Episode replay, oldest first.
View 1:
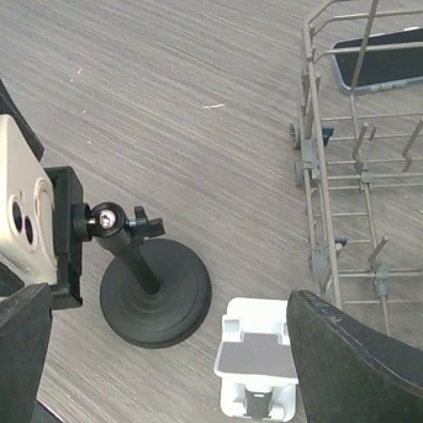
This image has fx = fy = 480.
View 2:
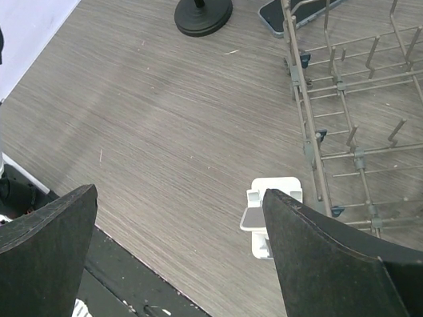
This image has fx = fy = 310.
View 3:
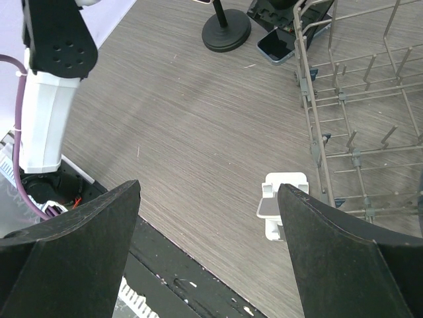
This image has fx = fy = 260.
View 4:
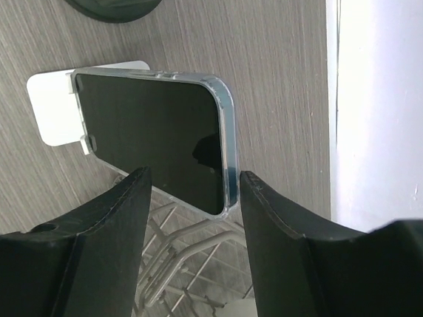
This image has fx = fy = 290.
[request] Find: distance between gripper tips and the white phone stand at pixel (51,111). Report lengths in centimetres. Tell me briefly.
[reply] Around 17.5 cm, I'd say.
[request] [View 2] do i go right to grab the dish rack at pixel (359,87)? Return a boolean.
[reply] true
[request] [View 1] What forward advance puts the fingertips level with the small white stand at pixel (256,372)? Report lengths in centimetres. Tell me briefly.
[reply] The small white stand at pixel (256,372): 6.4 cm.
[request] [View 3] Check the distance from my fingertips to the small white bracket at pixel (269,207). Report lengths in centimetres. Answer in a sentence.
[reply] It's 20.2 cm.
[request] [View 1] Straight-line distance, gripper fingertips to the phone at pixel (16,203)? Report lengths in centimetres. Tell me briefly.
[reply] Looks like 12.9 cm.
